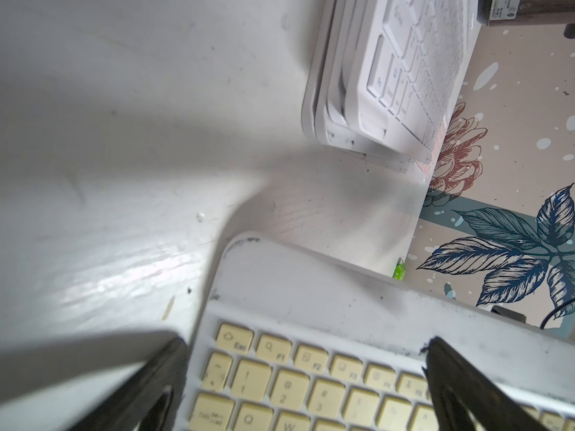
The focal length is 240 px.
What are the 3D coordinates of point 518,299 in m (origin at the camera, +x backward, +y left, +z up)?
(-0.555, -0.570, -0.193)

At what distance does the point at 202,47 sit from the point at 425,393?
141mm

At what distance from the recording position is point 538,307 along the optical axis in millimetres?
533

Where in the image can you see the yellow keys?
(317,392)

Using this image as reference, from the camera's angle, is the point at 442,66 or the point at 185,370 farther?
the point at 442,66

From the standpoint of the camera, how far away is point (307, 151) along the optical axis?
124mm

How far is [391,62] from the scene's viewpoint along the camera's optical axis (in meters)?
0.100

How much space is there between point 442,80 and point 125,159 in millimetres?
243

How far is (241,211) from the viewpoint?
101 millimetres

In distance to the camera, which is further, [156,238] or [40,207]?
[156,238]

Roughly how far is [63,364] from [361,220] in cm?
21.4

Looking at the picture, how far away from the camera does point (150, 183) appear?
0.232 feet

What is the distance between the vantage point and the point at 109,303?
0.240 ft

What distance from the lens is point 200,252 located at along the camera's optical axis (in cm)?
9.2

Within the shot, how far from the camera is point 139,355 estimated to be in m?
0.086

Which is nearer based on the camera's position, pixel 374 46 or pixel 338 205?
pixel 374 46

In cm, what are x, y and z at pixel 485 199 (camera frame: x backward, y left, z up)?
(-57.9, -50.7, 3.9)
